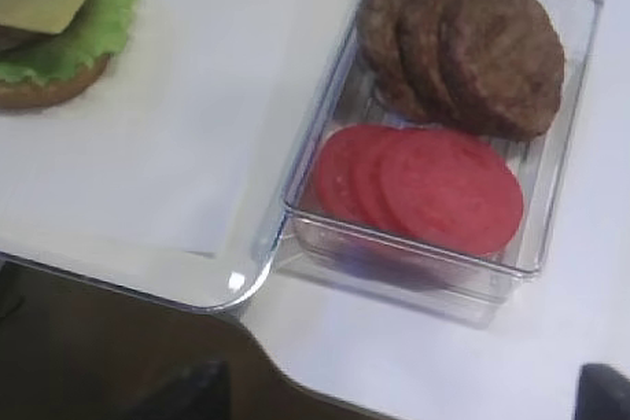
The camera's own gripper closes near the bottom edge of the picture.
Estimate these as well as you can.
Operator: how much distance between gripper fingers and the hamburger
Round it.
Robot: ~35cm
